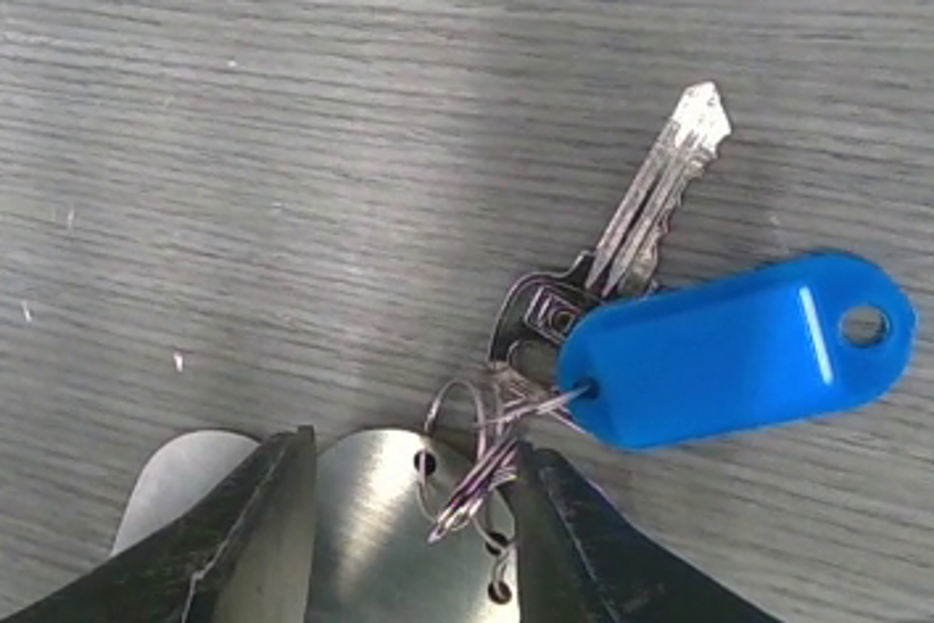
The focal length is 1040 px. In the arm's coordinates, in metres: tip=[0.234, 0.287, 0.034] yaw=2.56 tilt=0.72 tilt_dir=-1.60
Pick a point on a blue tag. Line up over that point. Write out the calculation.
Blue tag: pixel (803, 336)
Spot straight below the gripper: (456, 433)
Error right in the image ~ 0.050 m
Error up in the image ~ 0.024 m
Image right, in the arm's axes = (cos(yaw), sin(yaw)) = (cos(2.56), sin(2.56)) = (-0.836, 0.549)
Image up, in the arm's axes = (-sin(yaw), cos(yaw)) = (-0.549, -0.836)
Move = error right * image right + error up * image up = 0.050 * (-0.836, 0.549) + 0.024 * (-0.549, -0.836) = (-0.055, 0.007) m
New position = tip + move = (0.234, 0.287) + (-0.055, 0.007) = (0.179, 0.294) m
Length of the move = sqrt((-0.055)**2 + 0.007**2) = 0.055 m
Already lined up (within 0.02 m)? 0.055 >= 0.02, so no
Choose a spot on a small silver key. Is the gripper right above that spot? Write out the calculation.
Small silver key: pixel (544, 307)
Spot straight below the gripper: (456, 433)
Error right in the image ~ 0.013 m
Error up in the image ~ 0.022 m
Image right, in the arm's axes = (cos(yaw), sin(yaw)) = (cos(2.56), sin(2.56)) = (-0.836, 0.549)
Image up, in the arm's axes = (-sin(yaw), cos(yaw)) = (-0.549, -0.836)
Move = error right * image right + error up * image up = 0.013 * (-0.836, 0.549) + 0.022 * (-0.549, -0.836) = (-0.023, -0.011) m
New position = tip + move = (0.234, 0.287) + (-0.023, -0.011) = (0.211, 0.276) m
Length of the move = sqrt((-0.023)**2 + (-0.011)**2) = 0.025 m
Lined up (within 0.02 m)? 0.025 >= 0.02, so no
